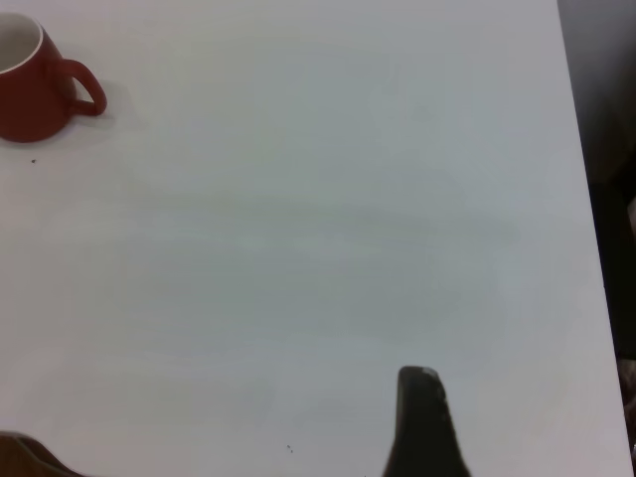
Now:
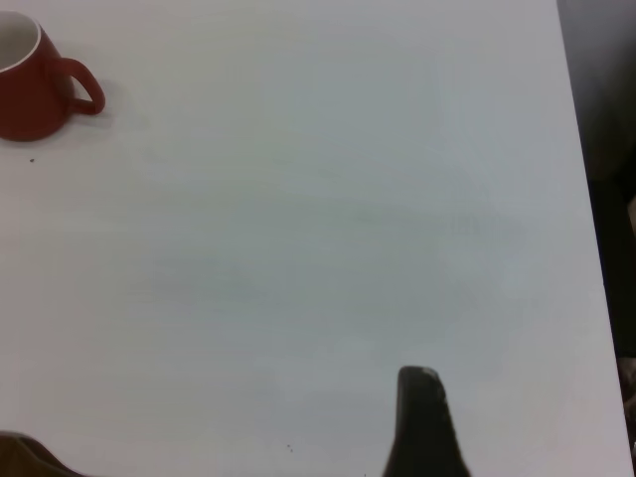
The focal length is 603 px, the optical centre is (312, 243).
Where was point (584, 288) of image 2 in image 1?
[584, 290]
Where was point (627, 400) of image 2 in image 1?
[628, 403]
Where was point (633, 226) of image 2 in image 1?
[633, 228]
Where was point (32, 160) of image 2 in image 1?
[33, 161]
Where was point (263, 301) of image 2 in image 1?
[263, 302]
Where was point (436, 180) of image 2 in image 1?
[436, 181]
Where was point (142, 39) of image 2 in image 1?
[143, 40]
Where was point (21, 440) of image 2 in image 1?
[21, 440]
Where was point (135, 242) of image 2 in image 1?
[136, 243]
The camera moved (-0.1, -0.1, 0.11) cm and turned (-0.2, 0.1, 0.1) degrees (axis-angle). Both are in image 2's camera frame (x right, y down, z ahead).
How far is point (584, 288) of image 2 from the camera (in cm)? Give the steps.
Match in image 1: (584, 290)
Lens distortion: small
With the camera's turn undone = (584, 290) rotated by (0.2, -0.1, -0.1) degrees = (583, 287)
Parallax in x = 583 - 584 = -1 px, too small to triangulate
Depth ≈ 51.3 cm
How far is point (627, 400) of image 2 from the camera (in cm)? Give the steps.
Match in image 1: (628, 403)
Lens distortion: small
With the camera's turn undone = (628, 403) rotated by (0.2, -0.1, -0.1) degrees = (627, 400)
Parallax in x = 627 - 627 = 0 px, too small to triangulate
Depth ≈ 55.0 cm
